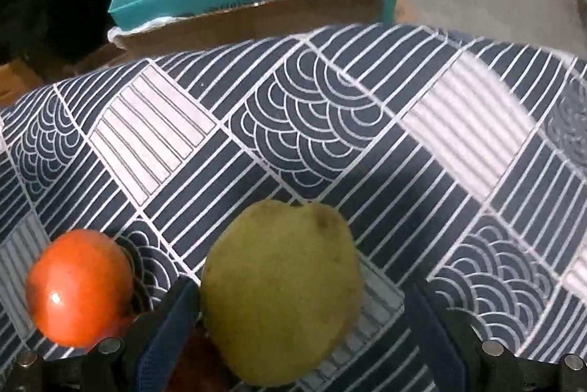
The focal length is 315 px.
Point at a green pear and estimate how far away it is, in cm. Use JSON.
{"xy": [283, 290], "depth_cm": 10.4}
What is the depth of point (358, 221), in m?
0.17
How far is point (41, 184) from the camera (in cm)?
18.2
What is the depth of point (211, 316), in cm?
11.5
